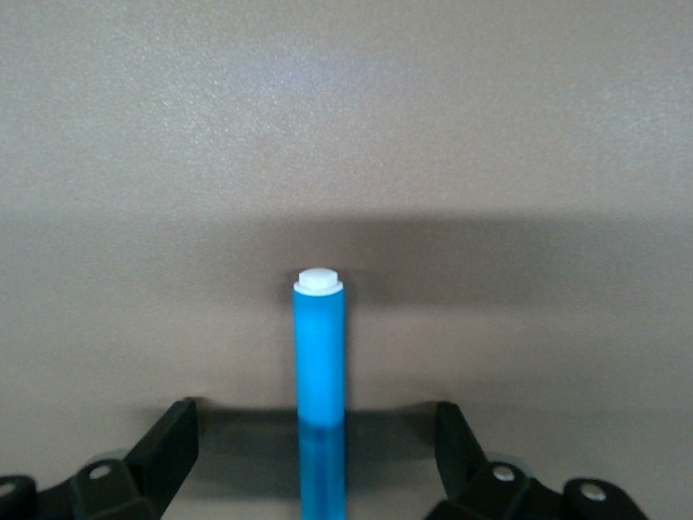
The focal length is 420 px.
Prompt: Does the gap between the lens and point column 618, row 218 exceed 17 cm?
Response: no

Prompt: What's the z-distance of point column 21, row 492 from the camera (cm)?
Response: 9.8 cm

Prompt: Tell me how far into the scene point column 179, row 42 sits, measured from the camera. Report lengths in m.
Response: 0.125 m

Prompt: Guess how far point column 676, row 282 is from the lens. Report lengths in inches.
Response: 5.3 in

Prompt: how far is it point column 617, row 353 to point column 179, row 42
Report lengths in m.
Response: 0.171 m

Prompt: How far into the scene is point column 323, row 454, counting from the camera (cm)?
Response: 13.7 cm

